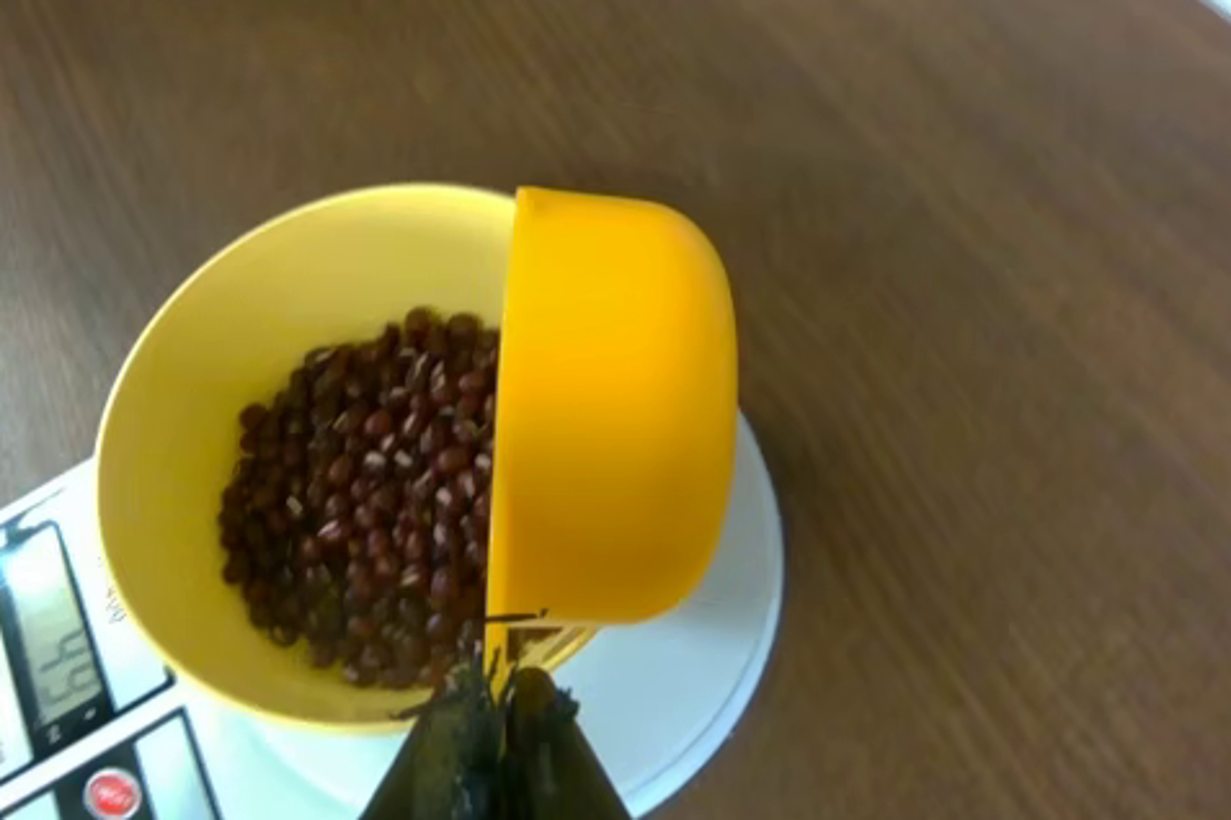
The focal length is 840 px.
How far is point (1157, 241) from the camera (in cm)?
27.6
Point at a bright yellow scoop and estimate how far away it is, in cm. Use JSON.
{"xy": [620, 328], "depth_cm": 11.7}
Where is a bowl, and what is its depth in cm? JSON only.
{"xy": [378, 251], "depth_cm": 20.5}
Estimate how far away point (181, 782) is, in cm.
20.1
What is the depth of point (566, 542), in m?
0.115
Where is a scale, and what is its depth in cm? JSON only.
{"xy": [120, 774], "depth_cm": 20.5}
